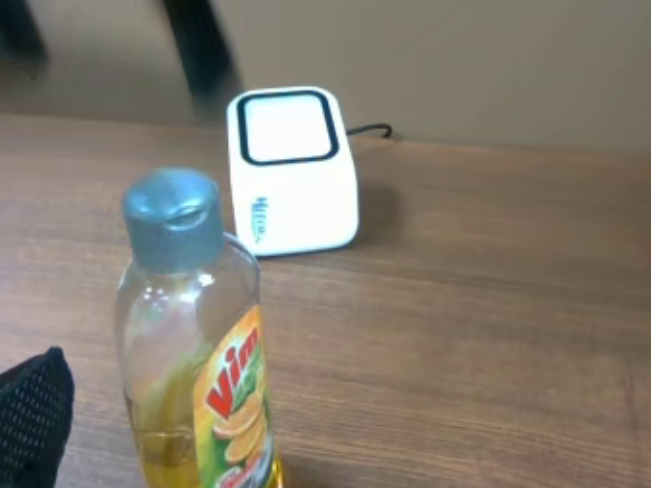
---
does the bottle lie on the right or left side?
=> left
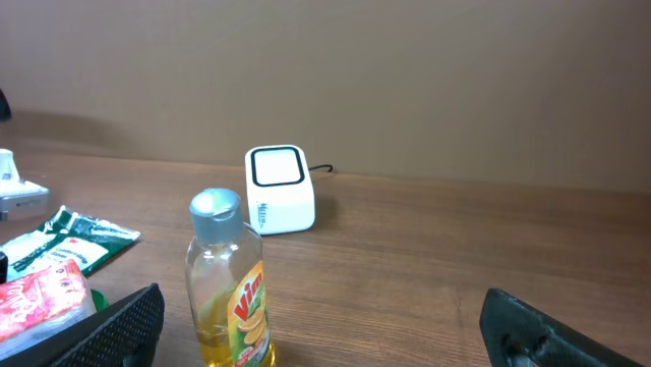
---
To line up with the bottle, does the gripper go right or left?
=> left
